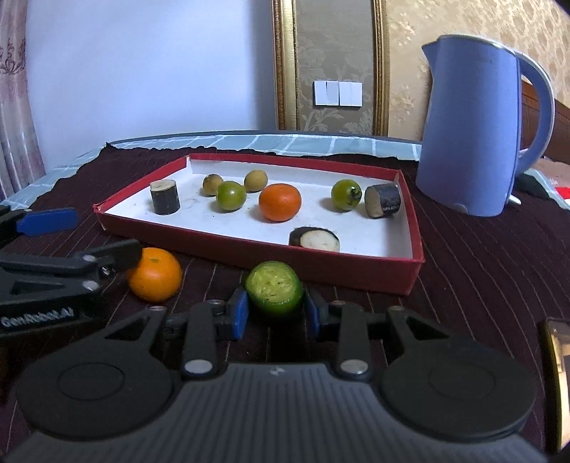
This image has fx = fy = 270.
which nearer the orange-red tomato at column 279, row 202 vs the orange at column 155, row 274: orange
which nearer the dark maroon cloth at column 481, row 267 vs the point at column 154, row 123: dark maroon cloth at column 481, row 267
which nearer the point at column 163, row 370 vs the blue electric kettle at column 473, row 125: point at column 163, row 370
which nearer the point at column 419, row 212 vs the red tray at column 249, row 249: red tray at column 249, row 249
